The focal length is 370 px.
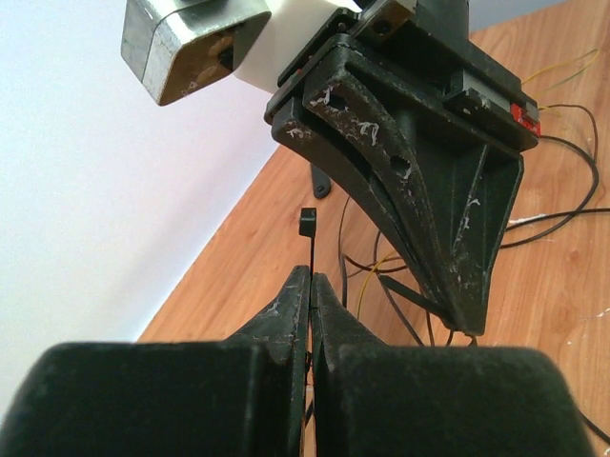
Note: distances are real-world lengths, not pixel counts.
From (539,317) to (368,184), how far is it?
0.16m

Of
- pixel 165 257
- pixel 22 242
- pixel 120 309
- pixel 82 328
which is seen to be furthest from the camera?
pixel 165 257

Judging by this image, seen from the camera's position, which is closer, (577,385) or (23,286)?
(577,385)

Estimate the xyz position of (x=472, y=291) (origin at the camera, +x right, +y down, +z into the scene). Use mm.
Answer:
(67, 25, 155)

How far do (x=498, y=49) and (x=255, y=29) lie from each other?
1.517ft

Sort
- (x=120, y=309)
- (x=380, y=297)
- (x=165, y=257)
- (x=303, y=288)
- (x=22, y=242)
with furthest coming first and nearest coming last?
(x=165, y=257) → (x=120, y=309) → (x=22, y=242) → (x=380, y=297) → (x=303, y=288)

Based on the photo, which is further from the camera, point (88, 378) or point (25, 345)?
point (25, 345)

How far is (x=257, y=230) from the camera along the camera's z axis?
1.615 ft

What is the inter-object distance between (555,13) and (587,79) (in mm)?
172

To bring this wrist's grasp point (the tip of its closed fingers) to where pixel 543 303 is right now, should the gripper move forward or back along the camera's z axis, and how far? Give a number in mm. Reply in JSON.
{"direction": "forward", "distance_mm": 89}

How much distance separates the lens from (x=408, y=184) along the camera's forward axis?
0.453 feet

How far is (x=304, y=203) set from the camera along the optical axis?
0.48 metres

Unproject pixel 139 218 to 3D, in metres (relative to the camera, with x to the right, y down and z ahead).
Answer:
(-0.227, -0.018, 0.491)

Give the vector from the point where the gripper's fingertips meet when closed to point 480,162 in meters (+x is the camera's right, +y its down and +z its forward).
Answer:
(0.070, -0.047, 0.002)

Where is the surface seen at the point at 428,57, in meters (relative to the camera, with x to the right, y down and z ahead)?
(0.043, -0.063, 0.134)

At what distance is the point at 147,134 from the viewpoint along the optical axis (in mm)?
498

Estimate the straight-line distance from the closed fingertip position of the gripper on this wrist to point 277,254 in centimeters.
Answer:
28.6

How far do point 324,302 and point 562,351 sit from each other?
0.613 feet

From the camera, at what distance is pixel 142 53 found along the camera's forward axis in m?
0.12

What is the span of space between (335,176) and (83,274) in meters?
0.41

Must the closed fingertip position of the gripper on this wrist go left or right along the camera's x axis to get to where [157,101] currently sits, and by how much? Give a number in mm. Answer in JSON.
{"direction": "left", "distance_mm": 55}

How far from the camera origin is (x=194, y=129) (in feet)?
1.80

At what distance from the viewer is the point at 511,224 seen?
29.2cm

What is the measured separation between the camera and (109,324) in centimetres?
46.3

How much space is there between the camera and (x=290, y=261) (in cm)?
41.2

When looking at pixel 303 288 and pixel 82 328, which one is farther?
pixel 82 328

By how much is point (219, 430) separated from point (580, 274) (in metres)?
0.28
